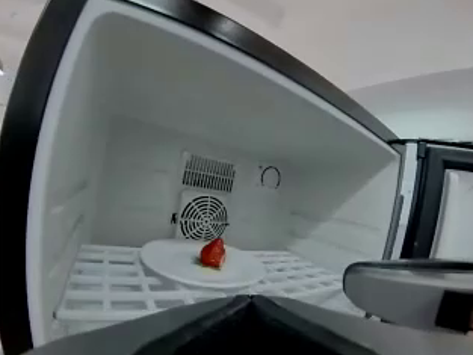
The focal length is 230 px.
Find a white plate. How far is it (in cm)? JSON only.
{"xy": [171, 259], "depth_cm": 26.0}
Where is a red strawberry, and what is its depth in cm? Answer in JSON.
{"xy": [212, 256], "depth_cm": 26.2}
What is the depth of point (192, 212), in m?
0.339
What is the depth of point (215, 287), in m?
0.215
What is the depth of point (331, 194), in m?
0.369
